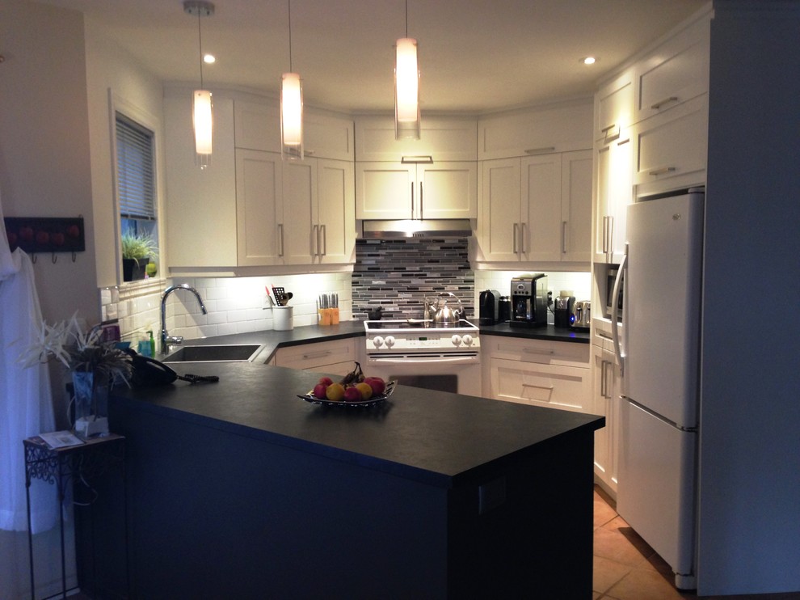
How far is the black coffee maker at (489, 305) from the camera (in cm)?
516.8
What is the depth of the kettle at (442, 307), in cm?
524.2
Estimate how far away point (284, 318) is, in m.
4.840
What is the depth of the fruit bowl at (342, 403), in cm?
238.6
